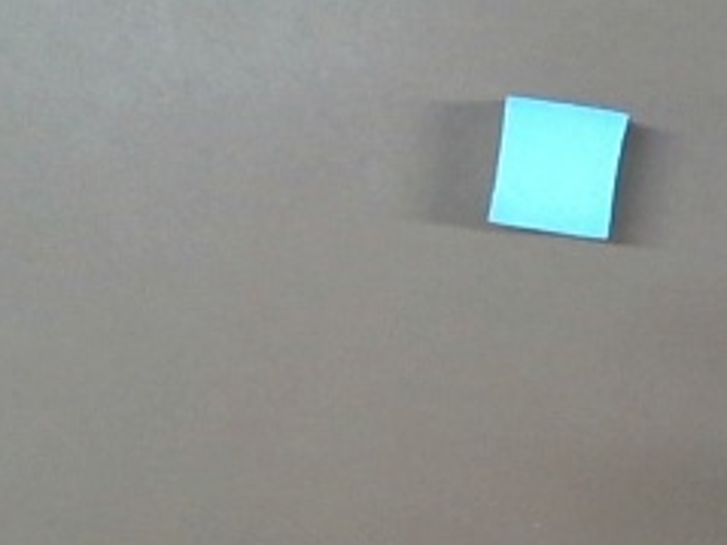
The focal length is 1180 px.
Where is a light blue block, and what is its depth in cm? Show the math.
Position in the image: (558, 162)
Edge pixels: (549, 233), (568, 103)
Size in the image = √((568 - 549)² + (233 - 103)²) = 131 px
Physical size ≈ 6.3 cm
Depth = focal length · physical size / size in the image = 1180 · 6.3 / 131 = 56.7 cm
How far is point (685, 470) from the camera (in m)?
0.647
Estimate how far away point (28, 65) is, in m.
0.631
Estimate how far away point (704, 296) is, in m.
0.636
